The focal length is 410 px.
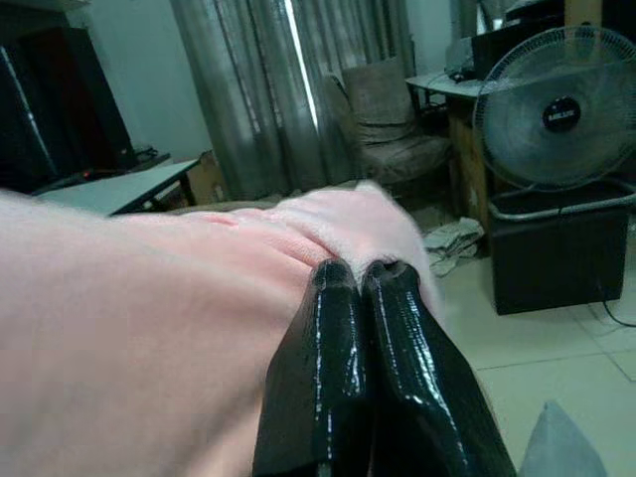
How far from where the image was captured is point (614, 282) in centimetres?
123.0

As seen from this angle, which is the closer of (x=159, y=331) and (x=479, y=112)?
(x=159, y=331)

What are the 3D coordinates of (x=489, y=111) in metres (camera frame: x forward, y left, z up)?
(1.159, -0.482, 0.359)

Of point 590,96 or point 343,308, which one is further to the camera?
point 590,96

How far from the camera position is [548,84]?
1106mm

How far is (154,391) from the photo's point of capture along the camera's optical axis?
0.087 metres

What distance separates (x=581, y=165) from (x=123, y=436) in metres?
1.346

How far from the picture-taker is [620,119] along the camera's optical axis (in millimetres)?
1095

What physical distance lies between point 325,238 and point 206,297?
3.6cm

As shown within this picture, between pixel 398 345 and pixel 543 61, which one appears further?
pixel 543 61

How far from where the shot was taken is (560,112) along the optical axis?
108.8 cm

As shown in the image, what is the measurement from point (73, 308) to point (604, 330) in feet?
4.540

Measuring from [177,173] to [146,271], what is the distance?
1228mm

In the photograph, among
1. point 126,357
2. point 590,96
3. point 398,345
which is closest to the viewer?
point 398,345

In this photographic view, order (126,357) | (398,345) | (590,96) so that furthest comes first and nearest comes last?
(590,96), (126,357), (398,345)

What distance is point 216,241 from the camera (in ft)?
0.389

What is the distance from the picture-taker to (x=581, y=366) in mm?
1065

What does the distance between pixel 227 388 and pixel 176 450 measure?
1.5cm

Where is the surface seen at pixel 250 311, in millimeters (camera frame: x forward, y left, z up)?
(100, 17, -18)

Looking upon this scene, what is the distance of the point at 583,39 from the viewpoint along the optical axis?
106.7 cm

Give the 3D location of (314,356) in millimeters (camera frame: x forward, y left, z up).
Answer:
(62, 1, -18)

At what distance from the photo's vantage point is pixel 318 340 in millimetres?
64

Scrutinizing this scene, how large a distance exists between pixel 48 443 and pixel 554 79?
1.317 meters
